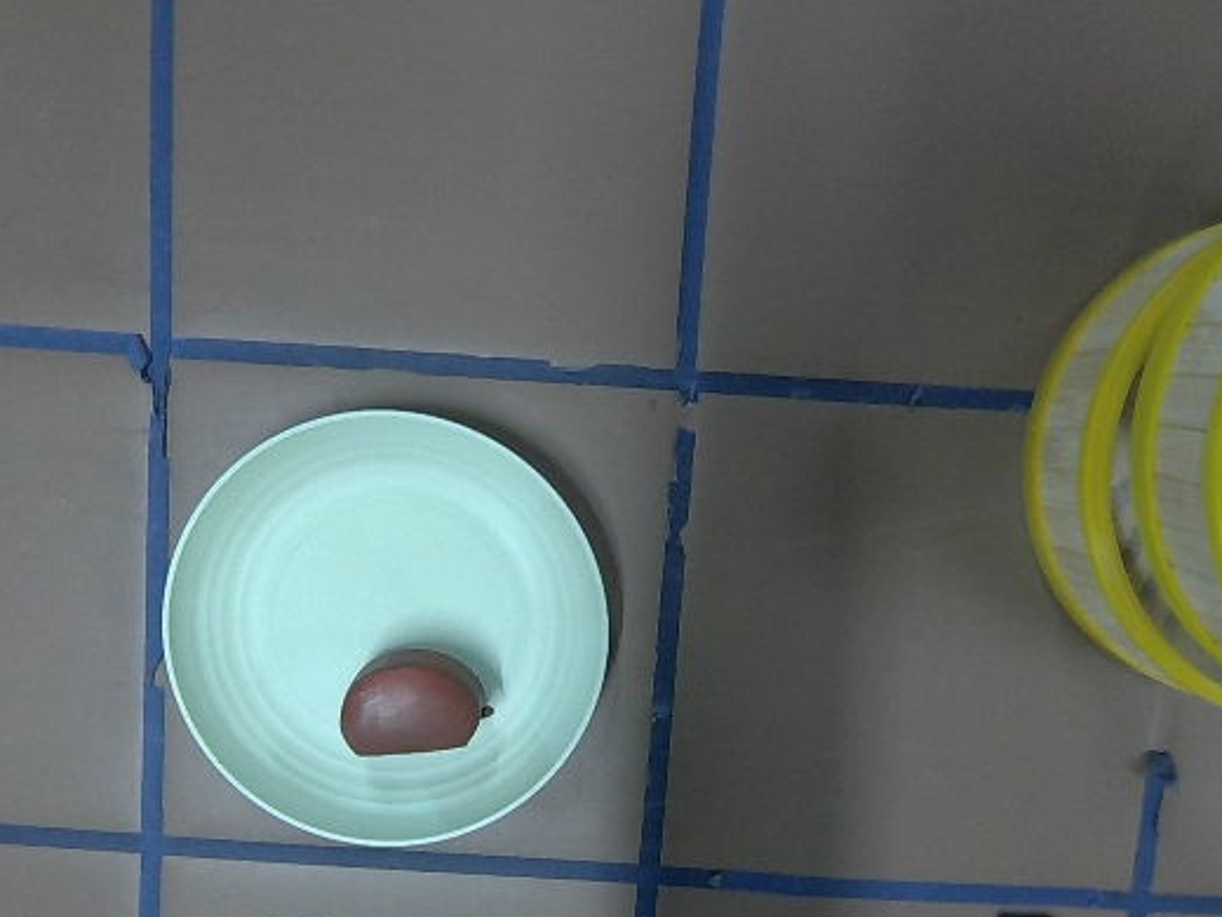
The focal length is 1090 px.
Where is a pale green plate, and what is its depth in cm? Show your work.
Position in the image: (370, 532)
Endpoints: (165, 628), (607, 628)
Size in pixels = 607 − 165 = 442 px
Physical size ≈ 20.0 cm
Depth = focal length × physical size ÷ size in pixels = 1090 × 20.0 ÷ 442 = 49.3 cm
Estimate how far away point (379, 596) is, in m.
0.51
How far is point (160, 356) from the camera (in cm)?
50.3
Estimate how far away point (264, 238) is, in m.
0.50
